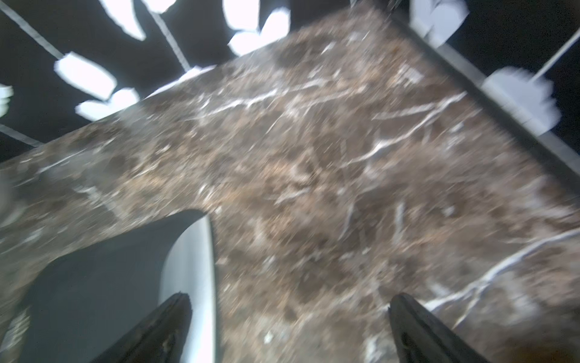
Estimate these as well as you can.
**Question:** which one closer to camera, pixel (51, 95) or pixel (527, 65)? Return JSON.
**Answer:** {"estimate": "pixel (527, 65)"}

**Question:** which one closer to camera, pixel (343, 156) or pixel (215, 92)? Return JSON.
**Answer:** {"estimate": "pixel (343, 156)"}

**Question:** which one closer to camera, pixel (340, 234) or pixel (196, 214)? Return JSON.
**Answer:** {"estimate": "pixel (340, 234)"}

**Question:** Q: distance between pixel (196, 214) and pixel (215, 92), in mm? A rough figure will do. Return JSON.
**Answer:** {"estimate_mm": 209}

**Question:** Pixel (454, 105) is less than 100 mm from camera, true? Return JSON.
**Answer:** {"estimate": false}

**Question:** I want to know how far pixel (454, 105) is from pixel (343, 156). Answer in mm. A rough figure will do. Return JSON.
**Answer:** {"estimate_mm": 154}

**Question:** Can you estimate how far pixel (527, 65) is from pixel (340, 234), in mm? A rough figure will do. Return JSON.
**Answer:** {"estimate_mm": 289}

